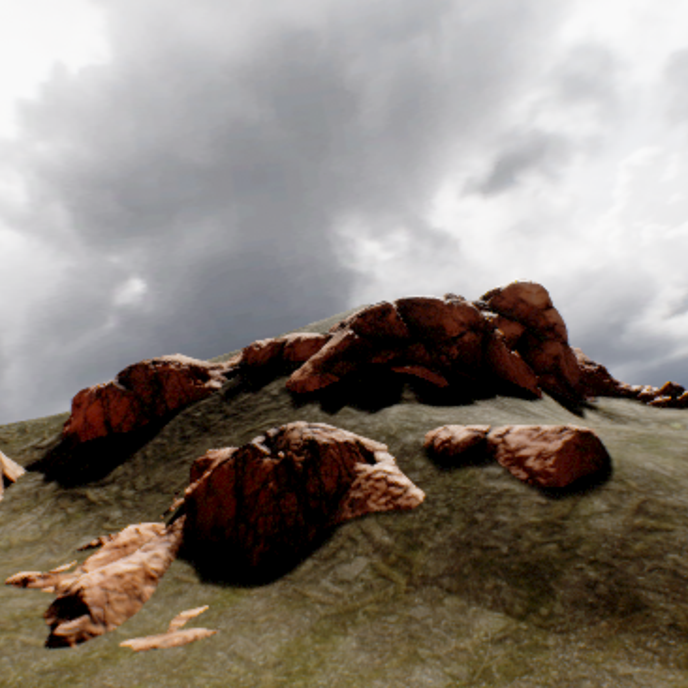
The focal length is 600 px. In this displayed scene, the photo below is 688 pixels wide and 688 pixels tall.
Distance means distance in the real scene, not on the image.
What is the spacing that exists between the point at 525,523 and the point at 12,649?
11.6m

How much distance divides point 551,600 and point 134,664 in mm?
8318

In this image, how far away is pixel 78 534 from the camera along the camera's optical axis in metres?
20.0

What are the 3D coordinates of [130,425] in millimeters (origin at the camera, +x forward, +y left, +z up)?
(28047, 9956, -3779)

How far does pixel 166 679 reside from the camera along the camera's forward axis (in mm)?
11511

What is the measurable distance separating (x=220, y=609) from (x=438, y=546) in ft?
17.3

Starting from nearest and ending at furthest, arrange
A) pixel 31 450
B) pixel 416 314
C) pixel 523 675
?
pixel 523 675 < pixel 416 314 < pixel 31 450

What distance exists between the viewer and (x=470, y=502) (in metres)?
16.1

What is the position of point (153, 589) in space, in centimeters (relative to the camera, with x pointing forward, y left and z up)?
(1540, 480, -611)

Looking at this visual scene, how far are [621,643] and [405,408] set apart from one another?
11.9 metres

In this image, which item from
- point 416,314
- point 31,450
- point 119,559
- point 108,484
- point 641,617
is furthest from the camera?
point 31,450

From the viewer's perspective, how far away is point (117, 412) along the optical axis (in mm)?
28706

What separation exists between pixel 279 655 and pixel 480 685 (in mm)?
3840

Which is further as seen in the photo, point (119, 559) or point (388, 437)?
point (388, 437)

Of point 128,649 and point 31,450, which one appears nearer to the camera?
point 128,649

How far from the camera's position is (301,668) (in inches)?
459

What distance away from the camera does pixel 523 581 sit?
13.2 meters

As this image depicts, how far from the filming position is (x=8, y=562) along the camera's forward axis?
18.3 m

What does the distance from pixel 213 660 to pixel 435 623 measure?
4.45 m

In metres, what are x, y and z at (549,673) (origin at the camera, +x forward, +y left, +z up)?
(10.80, -3.49, -5.60)

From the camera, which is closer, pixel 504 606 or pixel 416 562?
pixel 504 606

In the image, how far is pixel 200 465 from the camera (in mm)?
20523

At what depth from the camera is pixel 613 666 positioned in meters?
10.8
